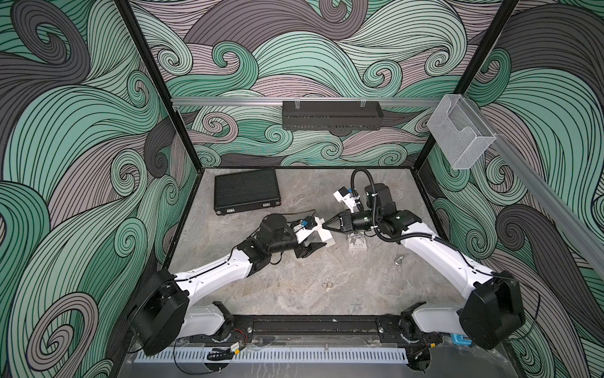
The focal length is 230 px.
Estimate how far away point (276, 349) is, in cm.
71.6
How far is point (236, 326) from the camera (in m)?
0.751
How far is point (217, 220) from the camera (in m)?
1.028
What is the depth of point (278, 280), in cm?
85.7
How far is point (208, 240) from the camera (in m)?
0.967
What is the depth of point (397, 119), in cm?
106.4
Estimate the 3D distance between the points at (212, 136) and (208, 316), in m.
0.820
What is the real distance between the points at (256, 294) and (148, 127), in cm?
74.4
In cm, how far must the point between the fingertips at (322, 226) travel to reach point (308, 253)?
9.9
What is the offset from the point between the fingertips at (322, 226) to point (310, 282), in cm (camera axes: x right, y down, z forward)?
-3.1, 23.0, 11.5
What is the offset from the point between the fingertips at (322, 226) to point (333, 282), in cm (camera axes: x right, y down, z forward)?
5.5, 23.0, 11.5
